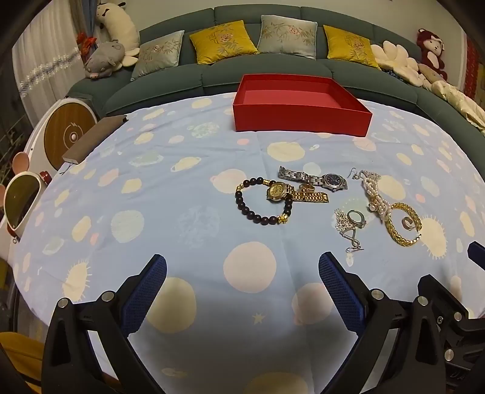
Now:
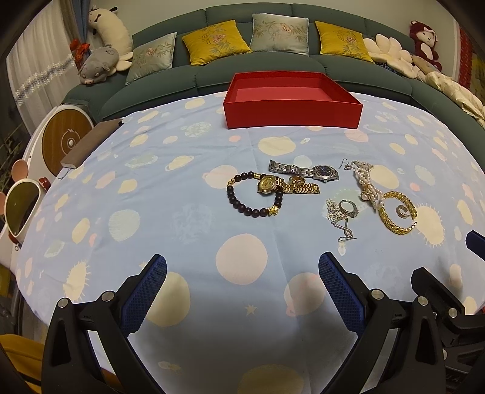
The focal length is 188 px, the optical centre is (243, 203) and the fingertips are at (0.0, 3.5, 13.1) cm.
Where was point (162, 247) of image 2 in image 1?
[166, 250]
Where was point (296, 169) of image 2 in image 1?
[305, 177]
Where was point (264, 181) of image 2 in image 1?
[274, 188]
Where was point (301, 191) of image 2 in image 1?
[311, 199]
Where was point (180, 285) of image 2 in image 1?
[186, 292]
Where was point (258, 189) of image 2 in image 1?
[267, 196]
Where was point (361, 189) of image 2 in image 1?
[369, 199]
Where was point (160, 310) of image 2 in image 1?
[164, 315]
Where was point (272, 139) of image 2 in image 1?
[281, 145]
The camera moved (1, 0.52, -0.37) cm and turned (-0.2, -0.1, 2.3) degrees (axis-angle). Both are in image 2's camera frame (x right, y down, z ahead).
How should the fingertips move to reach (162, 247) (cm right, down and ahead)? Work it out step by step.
In image 1: (166, 250)
Lens distortion: small
With the camera's turn undone = (166, 250) rotated by (0.2, 0.1, -2.3) degrees = (168, 252)
Disparity in x = 168 - 162 = 6 px, too small to triangulate
Estimated depth ≈ 17.6 cm
Right of the camera ≈ -8.3 cm
Down from the camera ≈ 4.4 cm
From the fingertips = (right, down, depth) - fingertips = (-8.3, 4.4, 17.6) - (0.0, 3.5, 13.1) = (-8.3, 0.9, 4.5) cm
Would closing now pinch that exact spot? no
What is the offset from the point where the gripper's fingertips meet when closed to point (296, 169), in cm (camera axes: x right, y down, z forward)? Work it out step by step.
In image 1: (305, 177)
Lens distortion: small
With the camera's turn undone = (305, 177) rotated by (0.2, 0.1, -2.3) degrees = (304, 174)
Disparity in x = 304 - 296 = 8 px, too small to triangulate
Estimated depth ≈ 21.8 cm
Right of the camera ≈ 6.3 cm
Down from the camera ≈ -4.1 cm
From the fingertips = (right, down, depth) - fingertips = (6.3, -4.1, 21.8) - (0.0, 3.5, 13.1) = (6.3, -7.6, 8.7) cm
Would closing now pinch that exact spot? no
